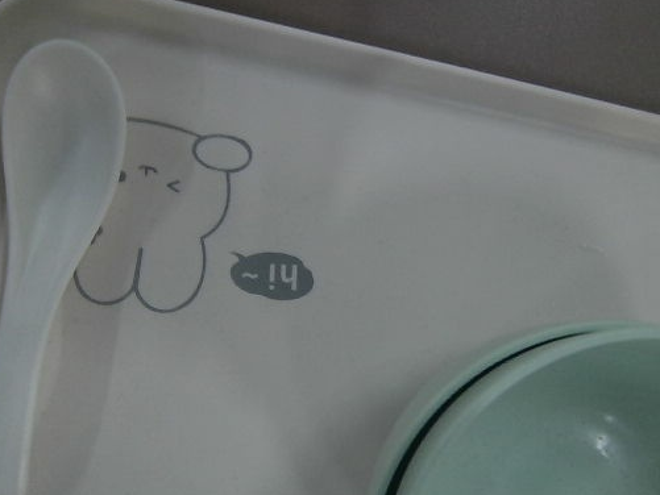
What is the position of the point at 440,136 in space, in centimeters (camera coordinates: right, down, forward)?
(3.9, -3.9, 21.5)

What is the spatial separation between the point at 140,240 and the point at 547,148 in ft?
0.477

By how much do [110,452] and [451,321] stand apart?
127 mm

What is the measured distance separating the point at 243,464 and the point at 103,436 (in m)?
0.049

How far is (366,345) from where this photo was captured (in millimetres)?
216

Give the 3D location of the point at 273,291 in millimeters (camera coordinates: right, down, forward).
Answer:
(-20, 15, 212)

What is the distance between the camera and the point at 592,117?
21.8cm

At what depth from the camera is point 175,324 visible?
209mm

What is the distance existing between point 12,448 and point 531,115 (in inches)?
8.07

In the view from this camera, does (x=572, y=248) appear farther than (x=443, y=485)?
Yes

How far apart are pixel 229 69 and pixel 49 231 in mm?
78

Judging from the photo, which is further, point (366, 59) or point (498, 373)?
point (366, 59)

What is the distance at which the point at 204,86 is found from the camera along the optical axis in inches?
8.09

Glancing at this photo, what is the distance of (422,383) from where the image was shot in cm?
21.9

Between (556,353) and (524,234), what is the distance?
55 millimetres

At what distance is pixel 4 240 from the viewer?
198 millimetres

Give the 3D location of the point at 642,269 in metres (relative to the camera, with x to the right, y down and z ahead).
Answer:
(0.116, 0.008, 0.225)

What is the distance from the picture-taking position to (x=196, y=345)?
21.0 centimetres

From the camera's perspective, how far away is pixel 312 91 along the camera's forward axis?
0.209 m

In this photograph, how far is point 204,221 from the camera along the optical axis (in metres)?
0.208
